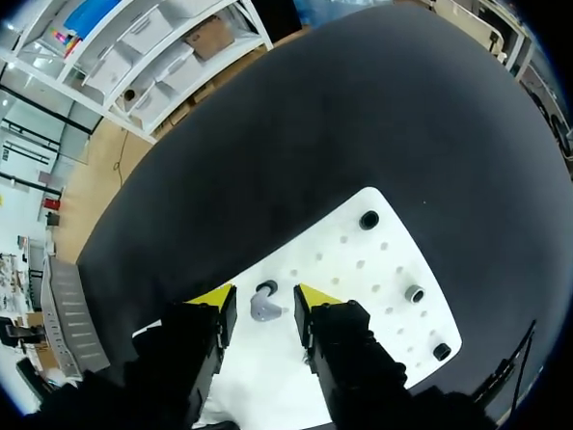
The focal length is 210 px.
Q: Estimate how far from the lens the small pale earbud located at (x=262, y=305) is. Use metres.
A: I'd estimate 0.108 metres.
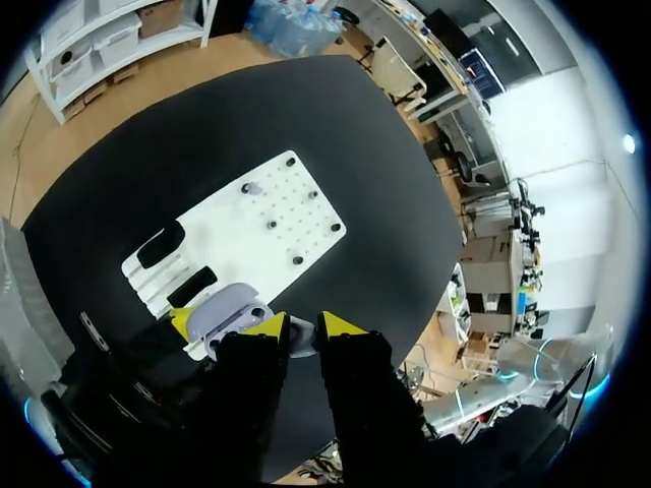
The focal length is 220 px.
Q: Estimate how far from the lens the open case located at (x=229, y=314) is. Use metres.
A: I'd estimate 0.104 metres.
